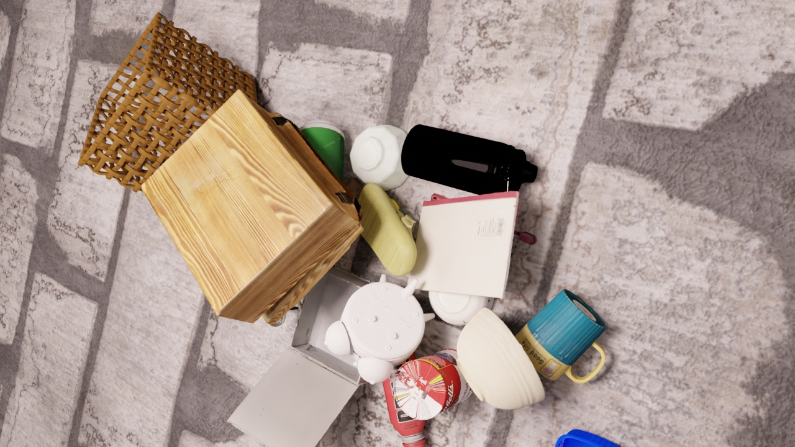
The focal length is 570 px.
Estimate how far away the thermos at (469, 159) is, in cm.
88.1
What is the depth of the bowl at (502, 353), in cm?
80.8
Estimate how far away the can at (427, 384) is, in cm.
87.6
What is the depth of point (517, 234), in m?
0.897
